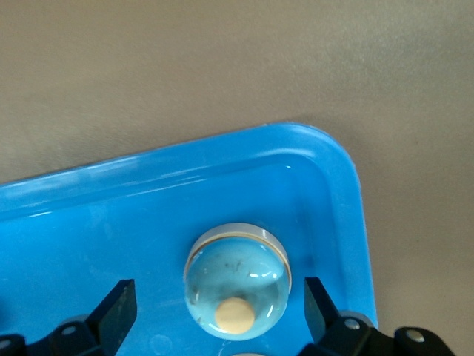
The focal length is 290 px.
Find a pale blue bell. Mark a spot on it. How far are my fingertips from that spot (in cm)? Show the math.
Where the fingertips would meet: pixel (219, 283), depth ≈ 16.4 cm
Pale blue bell: pixel (237, 285), depth ≈ 14.5 cm
Forward = object depth − fingertip depth = 14.5 − 16.4 = -1.9 cm
Right of the fingertips ≈ 1.0 cm
Down from the fingertips ≈ -0.6 cm
Total distance = √(forward² + right² + down²) = √((-1.9)² + 1.0² + (-0.6)²) = 2.2 cm
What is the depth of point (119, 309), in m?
0.129
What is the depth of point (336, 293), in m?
0.164
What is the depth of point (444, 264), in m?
0.180
